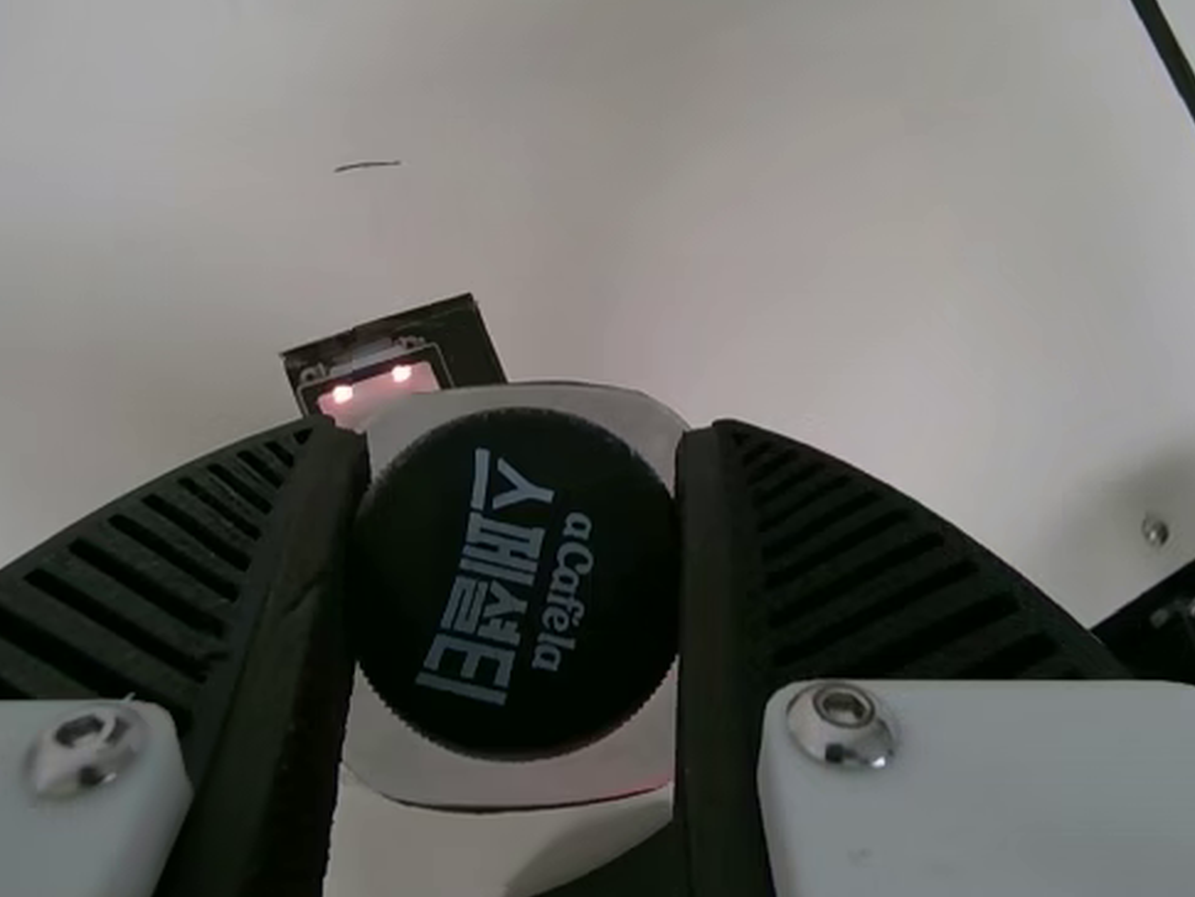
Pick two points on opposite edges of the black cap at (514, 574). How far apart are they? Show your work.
Actual size ≈ 3.8 cm
Opposite edges: (514, 410), (514, 757)
Apparent size = 757 − 410 = 347 px
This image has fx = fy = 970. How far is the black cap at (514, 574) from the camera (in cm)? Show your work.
Distance from the camera = focal length × actual size ÷ apparent size = 970 × 3.8 ÷ 347 = 10.6 cm
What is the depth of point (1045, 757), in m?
0.065
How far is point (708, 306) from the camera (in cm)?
37.0
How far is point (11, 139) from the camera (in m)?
0.310
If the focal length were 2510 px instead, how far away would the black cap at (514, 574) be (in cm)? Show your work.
Distance from the camera = focal length × actual size ÷ apparent size = 2510 × 3.8 ÷ 347 = 27.5 cm
